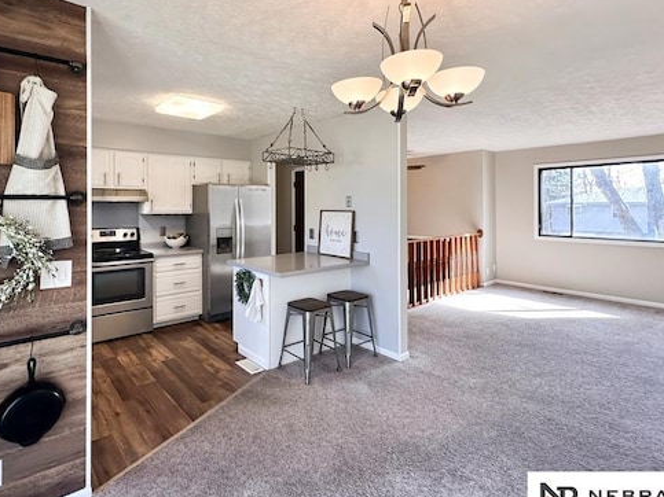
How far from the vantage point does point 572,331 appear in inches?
186

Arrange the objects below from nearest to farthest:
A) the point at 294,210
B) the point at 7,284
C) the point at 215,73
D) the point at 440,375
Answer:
the point at 7,284, the point at 215,73, the point at 440,375, the point at 294,210

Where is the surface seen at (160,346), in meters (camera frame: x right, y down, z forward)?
(-1.80, 1.02, 3.79)

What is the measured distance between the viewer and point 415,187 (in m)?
7.93

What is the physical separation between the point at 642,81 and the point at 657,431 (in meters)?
2.63

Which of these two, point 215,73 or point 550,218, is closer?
point 215,73

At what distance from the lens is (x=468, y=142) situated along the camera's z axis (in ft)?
19.8

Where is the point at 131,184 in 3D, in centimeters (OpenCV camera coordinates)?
(-239, -76, 420)

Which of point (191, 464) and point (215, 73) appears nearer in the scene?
point (191, 464)

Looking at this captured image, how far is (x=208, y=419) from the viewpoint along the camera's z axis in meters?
2.56

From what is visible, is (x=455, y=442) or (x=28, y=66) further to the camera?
(x=455, y=442)

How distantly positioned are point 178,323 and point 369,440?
2.98m

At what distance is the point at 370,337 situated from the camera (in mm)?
3949

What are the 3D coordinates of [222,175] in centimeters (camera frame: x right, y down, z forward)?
(-154, -102, 503)

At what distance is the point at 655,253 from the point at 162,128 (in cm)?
693

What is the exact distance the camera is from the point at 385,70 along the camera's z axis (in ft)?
5.06

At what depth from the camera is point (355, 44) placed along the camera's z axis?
2.30 m

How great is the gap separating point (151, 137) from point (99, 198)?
39.9 inches

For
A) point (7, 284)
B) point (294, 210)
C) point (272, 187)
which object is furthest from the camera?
point (294, 210)

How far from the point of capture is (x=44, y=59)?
62.6 inches

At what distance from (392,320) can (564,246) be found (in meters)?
4.36

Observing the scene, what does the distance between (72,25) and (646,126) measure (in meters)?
6.23

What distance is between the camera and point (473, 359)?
3809 mm
